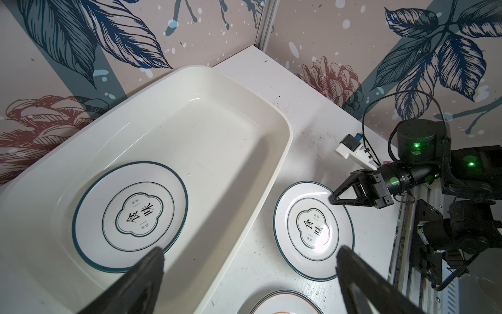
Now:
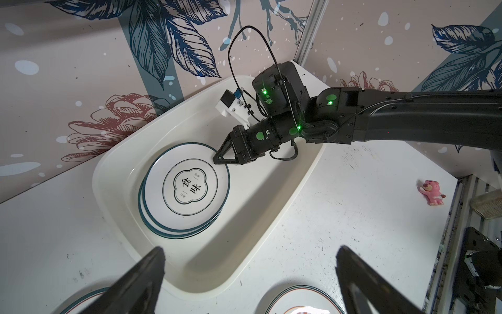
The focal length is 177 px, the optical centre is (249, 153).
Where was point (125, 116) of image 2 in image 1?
[43, 126]
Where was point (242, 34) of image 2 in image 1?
[191, 15]
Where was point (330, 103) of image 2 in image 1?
moved
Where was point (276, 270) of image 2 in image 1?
[250, 279]
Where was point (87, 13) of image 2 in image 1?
out of view
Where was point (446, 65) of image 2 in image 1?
[398, 49]
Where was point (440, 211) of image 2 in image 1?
hidden
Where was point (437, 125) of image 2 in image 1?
moved
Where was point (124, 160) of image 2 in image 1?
[46, 185]
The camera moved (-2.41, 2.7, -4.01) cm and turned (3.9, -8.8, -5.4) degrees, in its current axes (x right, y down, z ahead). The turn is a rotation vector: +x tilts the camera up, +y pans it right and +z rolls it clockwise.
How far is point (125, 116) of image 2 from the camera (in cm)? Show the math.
Match in image 1: (43, 126)
Lens distortion: small
Without the rotation = (43, 126) rotated by (-3.9, 8.8, 5.4) degrees = (101, 126)
Disparity in x = 101 - 125 = -24 px
Pixels from centre = 101 - 249 = -148 px
Depth = (focal length · move right - pixels from centre · move ahead) / disparity = (177 · (-2.41) - (-148) · (-4.01)) / (-24) = (-426.57 - 593.48) / (-24) = -1020.05 / (-24) = 42.5 cm
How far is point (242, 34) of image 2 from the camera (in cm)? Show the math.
Match in image 1: (191, 15)
Lens distortion: small, but non-square pixels can throw off triangulation
Depth by eye ≈ 53.2 cm
